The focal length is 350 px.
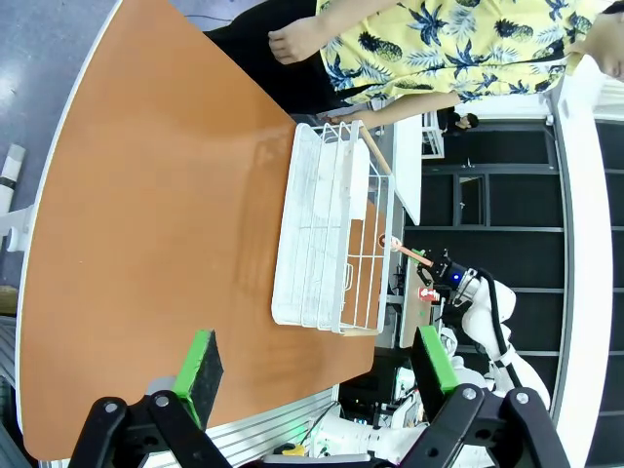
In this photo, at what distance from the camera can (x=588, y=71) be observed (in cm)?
263.7

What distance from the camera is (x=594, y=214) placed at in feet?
9.500

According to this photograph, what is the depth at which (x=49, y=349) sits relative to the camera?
279mm

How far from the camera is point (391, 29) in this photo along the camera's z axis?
0.671 metres

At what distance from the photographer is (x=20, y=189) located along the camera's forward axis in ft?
2.933

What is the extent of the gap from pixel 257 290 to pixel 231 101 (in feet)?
1.068

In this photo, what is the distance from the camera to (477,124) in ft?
12.027

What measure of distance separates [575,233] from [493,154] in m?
1.415

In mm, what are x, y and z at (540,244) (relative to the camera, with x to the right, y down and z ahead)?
(2545, 56, 3365)

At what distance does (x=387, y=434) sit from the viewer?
939 mm

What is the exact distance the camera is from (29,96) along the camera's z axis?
34.46 inches

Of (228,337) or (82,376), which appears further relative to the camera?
(228,337)

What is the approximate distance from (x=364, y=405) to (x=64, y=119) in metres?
1.977

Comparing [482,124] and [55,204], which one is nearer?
[55,204]

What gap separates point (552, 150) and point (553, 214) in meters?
0.795

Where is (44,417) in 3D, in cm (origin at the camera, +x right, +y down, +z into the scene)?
(-27.9, 18.7, 25.8)

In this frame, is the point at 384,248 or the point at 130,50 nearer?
the point at 130,50

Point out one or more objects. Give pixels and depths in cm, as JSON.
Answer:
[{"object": "table", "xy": [147, 215], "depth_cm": 40.6}]
